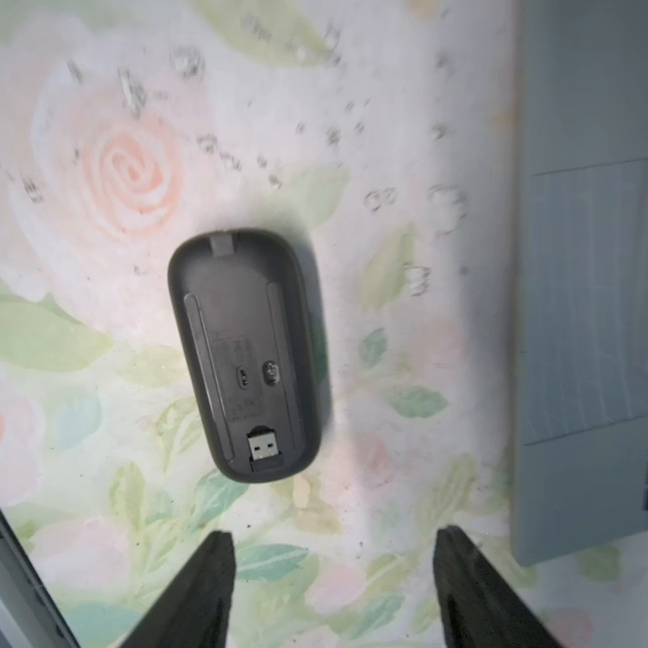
How much lateral travel brings the tool tip in line with the wireless mouse receiver near (264, 447) (inches)? Digits only. Use signs: + is right. -> -1.1
How much lateral travel brings the tool tip in line with the laptop near (597, 291) (inches)? Digits only. Count right as positive. -> 5.7
How much lateral travel brings the tool tip in line with the upturned mouse near (251, 313) (inches)? Digits only. Use signs: + is right. -> -1.2
Give the vertical distance between the gripper's pointing direction and the laptop near (597, 291) in the hand-mounted camera view. Give it in inches. Digits only. Positive means down. -> -0.8
